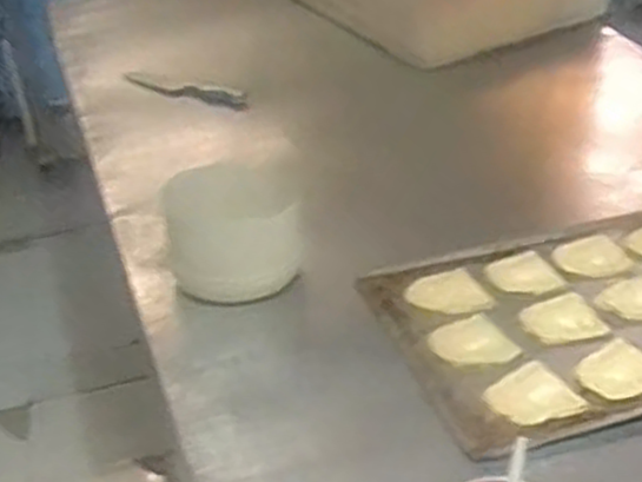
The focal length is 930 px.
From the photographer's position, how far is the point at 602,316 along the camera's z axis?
102.8 cm

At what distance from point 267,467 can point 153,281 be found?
0.353 m

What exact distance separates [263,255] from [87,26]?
48.28 inches

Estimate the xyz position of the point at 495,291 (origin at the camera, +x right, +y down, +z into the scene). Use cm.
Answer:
(20.0, 5.9, 106.4)

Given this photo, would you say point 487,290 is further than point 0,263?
No

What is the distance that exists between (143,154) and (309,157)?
354 mm

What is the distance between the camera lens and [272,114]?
164.7 centimetres

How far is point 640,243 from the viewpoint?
3.799ft

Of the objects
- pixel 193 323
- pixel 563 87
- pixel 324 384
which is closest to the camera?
pixel 324 384

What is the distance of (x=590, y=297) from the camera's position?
106.3 cm

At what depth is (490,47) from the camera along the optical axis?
1739 millimetres

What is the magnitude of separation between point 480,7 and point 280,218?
2.565ft

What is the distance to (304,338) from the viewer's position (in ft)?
3.412

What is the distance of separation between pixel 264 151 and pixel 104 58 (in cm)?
52.2

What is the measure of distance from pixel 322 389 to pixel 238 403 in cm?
8.9

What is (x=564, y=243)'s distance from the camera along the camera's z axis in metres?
1.160

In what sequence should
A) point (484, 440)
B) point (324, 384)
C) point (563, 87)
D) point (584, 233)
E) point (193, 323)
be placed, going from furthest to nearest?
point (563, 87) > point (584, 233) > point (193, 323) > point (324, 384) > point (484, 440)

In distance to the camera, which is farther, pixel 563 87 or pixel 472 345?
pixel 563 87

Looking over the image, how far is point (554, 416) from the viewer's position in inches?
35.17

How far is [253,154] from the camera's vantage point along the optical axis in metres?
1.607

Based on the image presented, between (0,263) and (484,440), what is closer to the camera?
(484,440)

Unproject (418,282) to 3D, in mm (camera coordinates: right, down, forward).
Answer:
(115, 49, 1090)

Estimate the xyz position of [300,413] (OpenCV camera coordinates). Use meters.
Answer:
(-0.020, 0.175, 0.935)
